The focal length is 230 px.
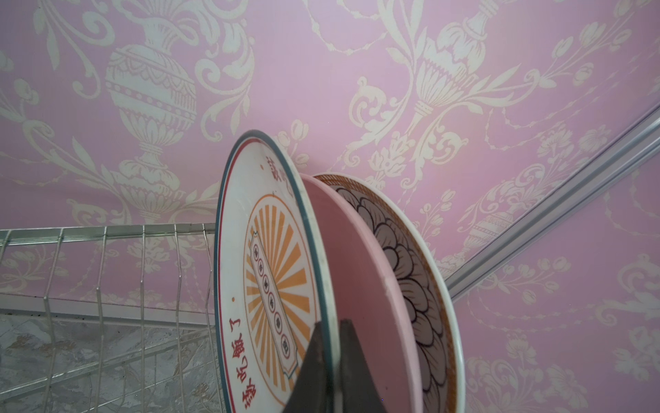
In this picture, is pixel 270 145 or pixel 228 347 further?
pixel 228 347

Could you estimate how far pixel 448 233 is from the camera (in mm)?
442

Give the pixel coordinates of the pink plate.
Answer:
(356,279)

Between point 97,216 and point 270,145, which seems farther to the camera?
point 97,216

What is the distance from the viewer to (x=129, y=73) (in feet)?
0.748

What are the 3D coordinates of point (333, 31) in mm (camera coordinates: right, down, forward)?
(1, -157, 229)

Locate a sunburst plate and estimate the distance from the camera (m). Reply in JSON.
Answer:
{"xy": [272, 272], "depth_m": 0.148}

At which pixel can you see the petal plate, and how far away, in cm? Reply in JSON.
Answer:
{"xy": [411, 264], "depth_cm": 12.6}

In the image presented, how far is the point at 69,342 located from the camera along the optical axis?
36.1 centimetres

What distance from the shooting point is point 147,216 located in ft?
1.079

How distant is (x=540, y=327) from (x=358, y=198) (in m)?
0.474

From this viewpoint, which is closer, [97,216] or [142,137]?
[142,137]

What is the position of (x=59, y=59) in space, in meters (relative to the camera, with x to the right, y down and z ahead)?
(-0.252, -0.123, 0.214)

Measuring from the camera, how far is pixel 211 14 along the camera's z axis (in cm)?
21.0

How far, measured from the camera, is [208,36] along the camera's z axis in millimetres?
219

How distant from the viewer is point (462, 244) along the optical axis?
1.542 feet

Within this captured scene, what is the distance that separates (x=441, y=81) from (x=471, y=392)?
0.555 metres

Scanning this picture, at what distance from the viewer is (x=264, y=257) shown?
0.508ft

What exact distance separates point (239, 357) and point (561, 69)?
17.57 inches

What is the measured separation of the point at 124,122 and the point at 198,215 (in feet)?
0.450
